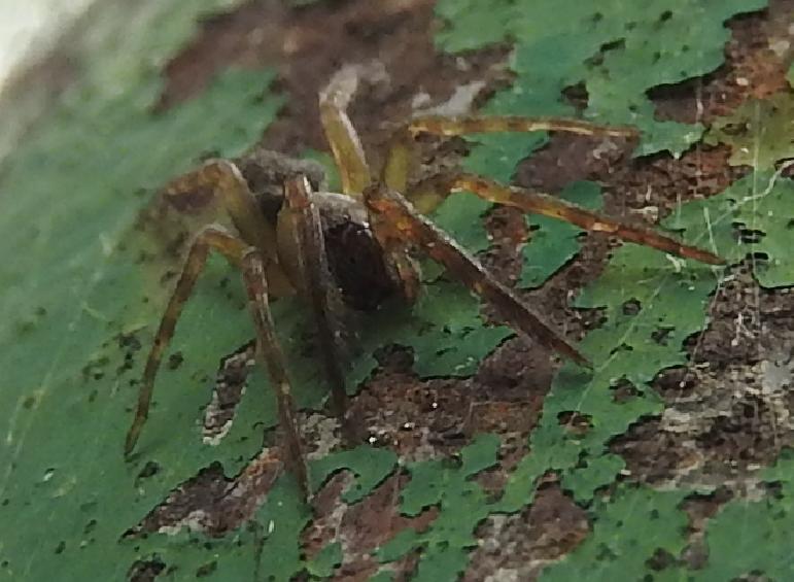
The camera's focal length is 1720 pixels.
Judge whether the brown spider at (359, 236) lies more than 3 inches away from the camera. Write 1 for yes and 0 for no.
0
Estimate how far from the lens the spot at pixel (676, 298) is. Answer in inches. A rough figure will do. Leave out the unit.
2
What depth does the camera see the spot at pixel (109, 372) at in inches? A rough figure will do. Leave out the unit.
2
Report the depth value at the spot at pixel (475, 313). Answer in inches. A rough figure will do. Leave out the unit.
2
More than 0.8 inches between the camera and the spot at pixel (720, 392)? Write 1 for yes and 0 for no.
1
